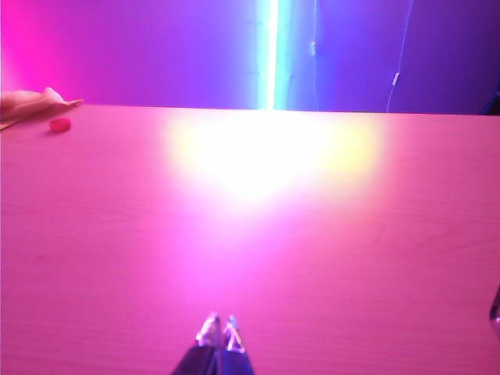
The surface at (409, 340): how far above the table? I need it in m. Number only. 0.000
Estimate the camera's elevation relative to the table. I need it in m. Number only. 0.223
